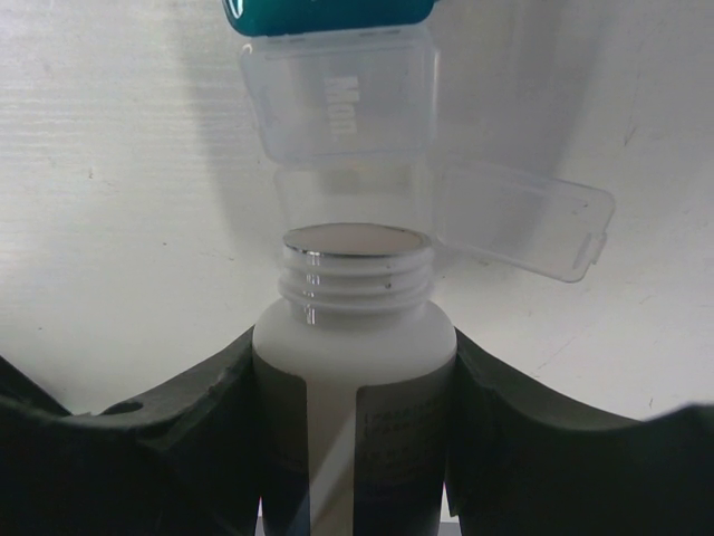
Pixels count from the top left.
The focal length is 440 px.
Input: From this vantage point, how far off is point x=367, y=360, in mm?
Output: 90 millimeters
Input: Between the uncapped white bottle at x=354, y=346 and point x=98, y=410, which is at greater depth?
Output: Point x=98, y=410
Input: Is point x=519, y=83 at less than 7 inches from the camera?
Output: Yes
